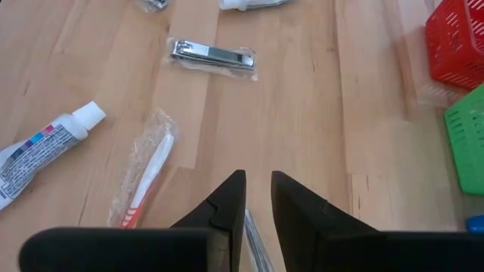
Operator: To pass between the toothbrush near (160, 156) and the small white tube near (27, 156) without going around either, which side of the toothbrush near (160, 156) should the fingers skim past, left or right?
Robot: left
Operator: Which side of the toothbrush near (160, 156), left or right in the camera view, faces away from the small white tube near (27, 156)?
Robot: right
